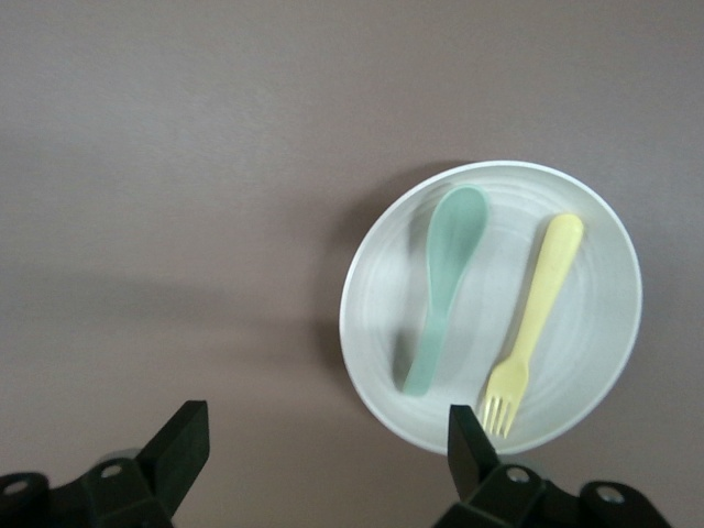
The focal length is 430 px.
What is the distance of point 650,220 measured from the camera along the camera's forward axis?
0.974ft

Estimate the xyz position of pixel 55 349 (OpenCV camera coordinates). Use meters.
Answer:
(-0.200, 0.054, 0.282)

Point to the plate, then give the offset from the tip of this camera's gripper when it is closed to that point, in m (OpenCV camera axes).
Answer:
(594,363), offset (0.180, 0.005, 0.136)

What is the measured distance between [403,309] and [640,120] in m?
0.20

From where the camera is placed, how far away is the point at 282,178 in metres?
0.27

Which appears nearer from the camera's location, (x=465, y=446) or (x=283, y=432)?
(x=465, y=446)

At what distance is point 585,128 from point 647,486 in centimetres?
28.8

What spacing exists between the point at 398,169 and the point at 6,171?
24.2 centimetres

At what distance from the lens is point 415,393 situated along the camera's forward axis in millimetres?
300

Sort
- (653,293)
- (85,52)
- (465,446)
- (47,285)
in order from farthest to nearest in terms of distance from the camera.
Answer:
(653,293) > (47,285) > (85,52) > (465,446)

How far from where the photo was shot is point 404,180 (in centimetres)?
27.9

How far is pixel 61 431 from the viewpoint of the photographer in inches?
11.58

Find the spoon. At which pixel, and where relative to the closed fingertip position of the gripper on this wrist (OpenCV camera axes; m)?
(444, 286), offset (0.069, -0.051, 0.113)

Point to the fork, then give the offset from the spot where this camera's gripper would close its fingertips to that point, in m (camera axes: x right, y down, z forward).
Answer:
[535, 323], offset (0.134, -0.024, 0.128)

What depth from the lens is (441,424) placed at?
30.8 centimetres

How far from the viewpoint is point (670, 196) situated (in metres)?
0.29

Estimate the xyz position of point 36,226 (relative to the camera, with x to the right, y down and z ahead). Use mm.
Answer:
(-200, -27, 266)

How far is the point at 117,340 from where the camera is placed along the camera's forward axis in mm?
284

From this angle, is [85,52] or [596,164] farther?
[596,164]

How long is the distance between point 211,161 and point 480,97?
0.573ft
